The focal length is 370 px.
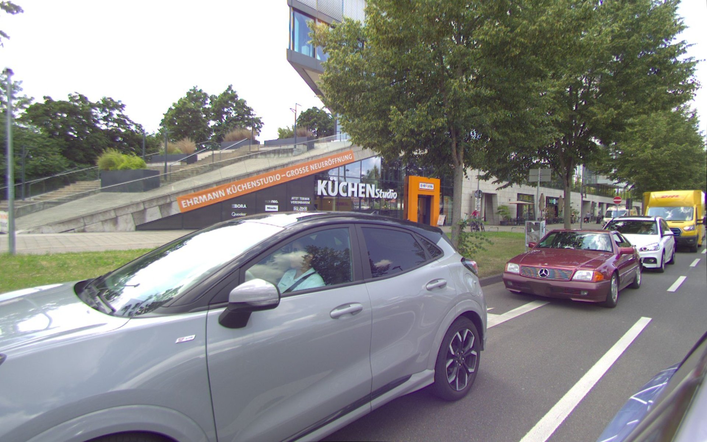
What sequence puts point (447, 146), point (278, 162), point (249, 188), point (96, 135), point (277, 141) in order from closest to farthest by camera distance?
1. point (447, 146)
2. point (249, 188)
3. point (278, 162)
4. point (277, 141)
5. point (96, 135)

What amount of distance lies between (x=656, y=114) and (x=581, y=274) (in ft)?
103

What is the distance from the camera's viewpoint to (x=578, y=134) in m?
18.1

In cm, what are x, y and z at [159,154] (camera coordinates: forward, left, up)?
(2795, 1449, 460)

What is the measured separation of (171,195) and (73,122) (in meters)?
26.2

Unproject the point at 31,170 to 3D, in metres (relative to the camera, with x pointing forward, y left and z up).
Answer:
(33.39, 28.99, 4.06)

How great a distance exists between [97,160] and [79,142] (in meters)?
20.8

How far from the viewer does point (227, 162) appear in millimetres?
25168

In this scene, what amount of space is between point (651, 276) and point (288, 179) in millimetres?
17654

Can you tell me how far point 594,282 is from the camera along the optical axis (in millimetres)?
5936

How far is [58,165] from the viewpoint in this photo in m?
34.0

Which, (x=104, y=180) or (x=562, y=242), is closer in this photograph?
(x=562, y=242)

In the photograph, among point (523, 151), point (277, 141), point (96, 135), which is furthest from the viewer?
point (96, 135)

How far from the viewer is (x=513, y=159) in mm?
17428

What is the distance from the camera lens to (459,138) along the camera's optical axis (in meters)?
9.90

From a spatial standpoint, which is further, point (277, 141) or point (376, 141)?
point (277, 141)

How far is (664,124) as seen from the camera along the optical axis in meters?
27.3

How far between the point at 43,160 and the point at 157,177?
22812 millimetres

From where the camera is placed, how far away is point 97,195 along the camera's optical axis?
813 inches

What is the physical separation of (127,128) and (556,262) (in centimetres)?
4942

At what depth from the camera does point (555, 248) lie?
7500 millimetres

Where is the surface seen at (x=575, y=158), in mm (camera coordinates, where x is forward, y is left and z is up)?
(16690, -10354, 2571)
